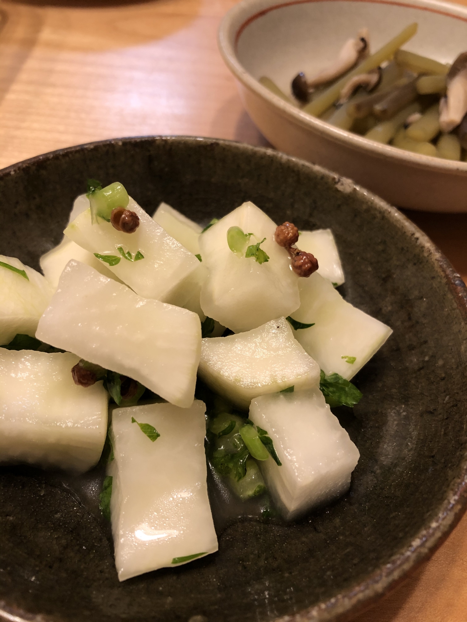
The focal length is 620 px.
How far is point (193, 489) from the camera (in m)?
0.106
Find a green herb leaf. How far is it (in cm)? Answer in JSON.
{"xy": [106, 497], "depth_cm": 11.1}
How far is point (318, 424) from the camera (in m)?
0.111
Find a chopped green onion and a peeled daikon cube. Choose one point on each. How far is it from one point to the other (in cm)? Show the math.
Chopped green onion: pixel (268, 444), depth ~ 10.9 cm
Peeled daikon cube: pixel (159, 488), depth ~ 10.5 cm
Gap across the image ~ 2.0 cm
Depth gap = 10.9 - 10.5 = 0.4 cm
Total distance = sqrt(gap across the image**2 + depth gap**2) = sqrt(2.0**2 + 0.4**2) = 2.0 cm
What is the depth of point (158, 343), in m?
0.106
